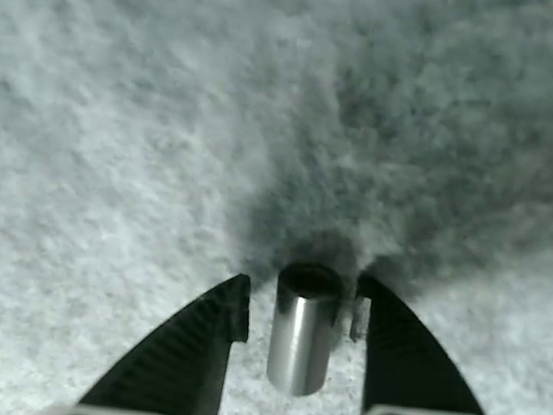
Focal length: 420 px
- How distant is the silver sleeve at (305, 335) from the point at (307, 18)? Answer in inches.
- 3.1 inches
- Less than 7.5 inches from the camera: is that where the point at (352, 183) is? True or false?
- true
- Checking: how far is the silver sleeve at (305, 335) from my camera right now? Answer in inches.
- 4.4 inches
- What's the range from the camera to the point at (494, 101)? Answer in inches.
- 3.8 inches
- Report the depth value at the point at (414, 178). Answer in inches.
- 4.2 inches
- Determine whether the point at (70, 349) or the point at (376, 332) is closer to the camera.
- the point at (376, 332)
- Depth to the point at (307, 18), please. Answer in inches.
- 3.8 inches
